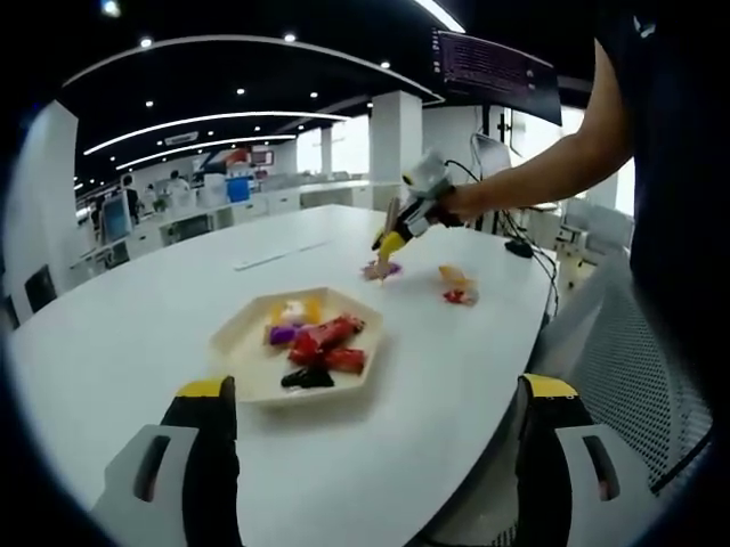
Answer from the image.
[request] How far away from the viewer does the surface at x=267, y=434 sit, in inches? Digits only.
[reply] 6.7
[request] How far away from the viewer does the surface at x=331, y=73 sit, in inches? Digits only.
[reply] 115.1
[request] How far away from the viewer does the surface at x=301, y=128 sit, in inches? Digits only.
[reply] 208.1
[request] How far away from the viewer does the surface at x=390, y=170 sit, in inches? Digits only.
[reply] 160.7
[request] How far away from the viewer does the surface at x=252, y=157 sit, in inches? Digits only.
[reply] 174.8
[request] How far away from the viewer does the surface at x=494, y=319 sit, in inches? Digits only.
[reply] 13.3
